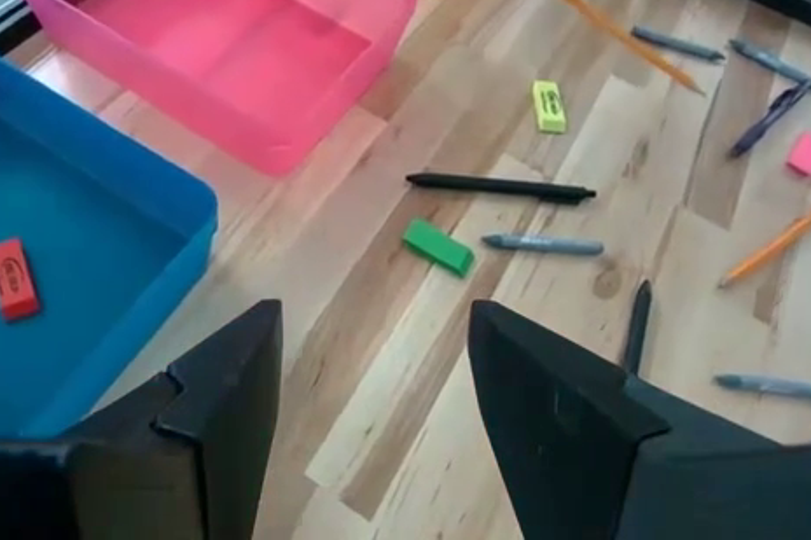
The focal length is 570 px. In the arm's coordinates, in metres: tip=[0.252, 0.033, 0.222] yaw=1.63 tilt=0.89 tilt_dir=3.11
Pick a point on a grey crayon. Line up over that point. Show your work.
Grey crayon: at (736, 381)
Going straight down, the gripper lands at: (308, 485)
Offset right in the picture ≈ 0.279 m
Offset up in the picture ≈ 0.064 m
Picture right, in the arm's axes = (cos(yaw), sin(yaw)) = (cos(1.63), sin(1.63)) = (-0.059, 0.998)
Picture up, in the arm's axes = (-sin(yaw), cos(yaw)) = (-0.998, -0.059)
Move = offset right * picture right + offset up * picture up = 0.279 * (-0.059, 0.998) + 0.064 * (-0.998, -0.059) = (-0.080, 0.275) m
New position = tip + move = (0.252, 0.033) + (-0.080, 0.275) = (0.172, 0.308) m
Distance to move = sqrt((-0.080)^2 + 0.275^2) = 0.286 m
Lined up to begin with (within 0.02 m)? 0.286 >= 0.02, so no
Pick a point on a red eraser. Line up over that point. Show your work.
Red eraser: at (13, 285)
Going straight down, the gripper lands at: (308, 485)
Offset right in the picture ≈ -0.182 m
Offset up in the picture ≈ 0.106 m
Picture right, in the arm's axes = (cos(yaw), sin(yaw)) = (cos(1.63), sin(1.63)) = (-0.059, 0.998)
Picture up, in the arm's axes = (-sin(yaw), cos(yaw)) = (-0.998, -0.059)
Move = offset right * picture right + offset up * picture up = -0.182 * (-0.059, 0.998) + 0.106 * (-0.998, -0.059) = (-0.095, -0.188) m
New position = tip + move = (0.252, 0.033) + (-0.095, -0.188) = (0.157, -0.155) m
Distance to move = sqrt((-0.095)^2 + (-0.188)^2) = 0.211 m
Lined up to begin with (within 0.02 m)? 0.211 >= 0.02, so no
